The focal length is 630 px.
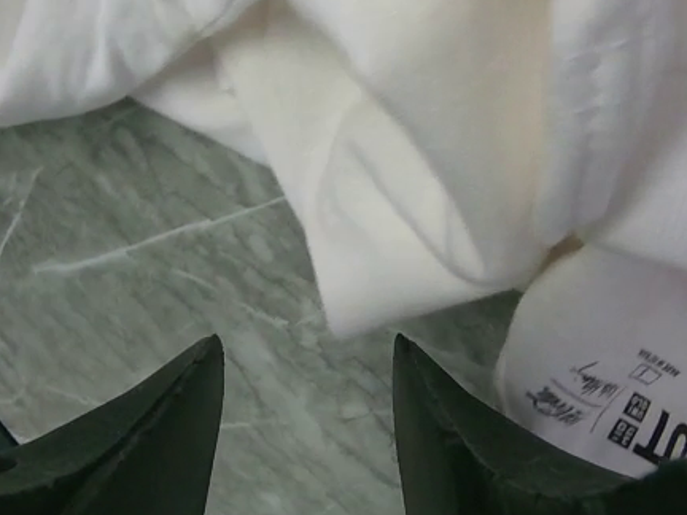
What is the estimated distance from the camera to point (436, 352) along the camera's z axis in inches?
7.11

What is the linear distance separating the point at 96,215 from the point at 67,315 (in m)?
0.05

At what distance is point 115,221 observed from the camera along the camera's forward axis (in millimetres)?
219

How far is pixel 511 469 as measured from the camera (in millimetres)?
74

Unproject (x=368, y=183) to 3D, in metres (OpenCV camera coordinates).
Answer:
(0.005, -0.015, 0.124)

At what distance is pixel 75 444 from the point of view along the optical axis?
0.271ft

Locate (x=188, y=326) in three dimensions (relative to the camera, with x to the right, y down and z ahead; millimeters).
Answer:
(-56, 25, 222)

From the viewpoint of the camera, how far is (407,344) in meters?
0.14

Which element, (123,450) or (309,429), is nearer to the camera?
(123,450)

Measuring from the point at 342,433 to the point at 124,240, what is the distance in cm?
10.2

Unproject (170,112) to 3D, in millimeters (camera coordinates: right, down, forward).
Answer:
(-47, -39, 169)

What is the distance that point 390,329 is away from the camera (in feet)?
0.60

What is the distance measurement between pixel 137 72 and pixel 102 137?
0.217ft

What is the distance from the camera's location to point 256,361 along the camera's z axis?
0.21 meters

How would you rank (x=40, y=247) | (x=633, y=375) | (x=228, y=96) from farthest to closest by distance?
1. (x=40, y=247)
2. (x=228, y=96)
3. (x=633, y=375)

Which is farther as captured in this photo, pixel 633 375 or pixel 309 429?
pixel 309 429

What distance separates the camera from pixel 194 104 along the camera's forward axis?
161mm

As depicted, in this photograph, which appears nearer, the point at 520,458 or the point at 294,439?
the point at 520,458

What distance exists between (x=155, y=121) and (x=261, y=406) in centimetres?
10.4

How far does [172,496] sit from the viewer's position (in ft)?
0.33

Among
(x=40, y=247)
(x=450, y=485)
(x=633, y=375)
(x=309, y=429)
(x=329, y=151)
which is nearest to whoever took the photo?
(x=450, y=485)

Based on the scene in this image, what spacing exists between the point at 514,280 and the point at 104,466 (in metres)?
0.07

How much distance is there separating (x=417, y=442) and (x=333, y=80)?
0.08 meters
